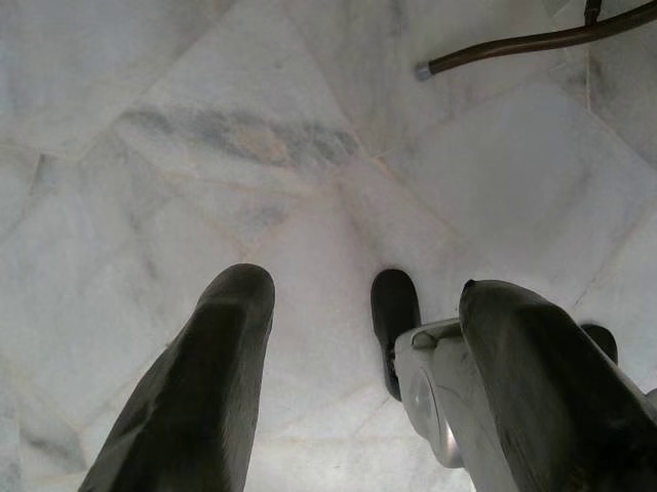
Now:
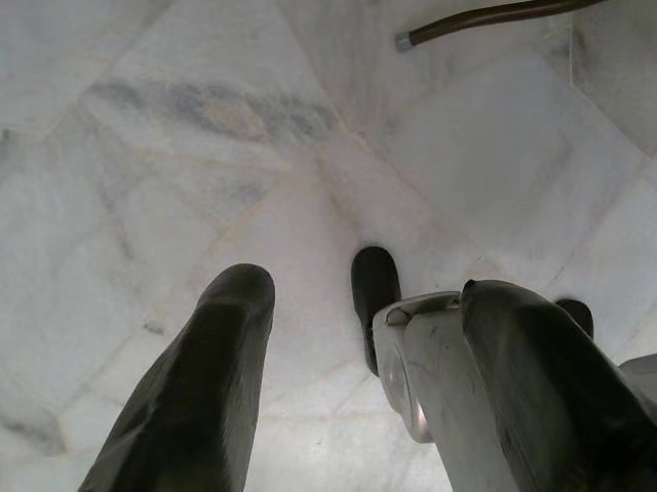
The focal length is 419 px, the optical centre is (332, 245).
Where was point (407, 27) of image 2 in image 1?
[426, 57]
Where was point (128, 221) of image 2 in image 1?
[154, 242]
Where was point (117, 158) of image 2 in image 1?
[145, 181]
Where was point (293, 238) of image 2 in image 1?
[313, 260]
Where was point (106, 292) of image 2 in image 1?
[130, 311]
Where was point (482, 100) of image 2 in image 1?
[501, 127]
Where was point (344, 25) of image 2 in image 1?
[365, 55]
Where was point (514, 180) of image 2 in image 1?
[533, 205]
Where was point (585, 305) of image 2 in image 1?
[608, 331]
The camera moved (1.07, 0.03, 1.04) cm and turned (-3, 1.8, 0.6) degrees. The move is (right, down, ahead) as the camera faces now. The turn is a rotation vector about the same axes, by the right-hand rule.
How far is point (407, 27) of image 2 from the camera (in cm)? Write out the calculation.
Same point in image 1: (426, 57)
Lens distortion: small
With the camera's turn undone = (426, 57) rotated by (3, -1.8, -0.6) degrees = (412, 30)
Parallax in x = 412 - 407 = 5 px, too small to triangulate
Depth by eye ≈ 65.0 cm
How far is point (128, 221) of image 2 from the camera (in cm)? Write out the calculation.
Same point in image 1: (154, 242)
Lens distortion: small
With the camera's turn undone = (154, 242) rotated by (3, -1.8, -0.6) degrees = (138, 222)
Parallax in x = 138 - 128 = 10 px
Pixels from centre = 138 - 332 = -194 px
Depth = (focal length · move right - pixels from centre · move ahead) / parallax = (419 · 1.07 - (-194) · 1.04) / 10 = (448.33 - (-201.76)) / 10 = 650.09 / 10 = 65.0 cm
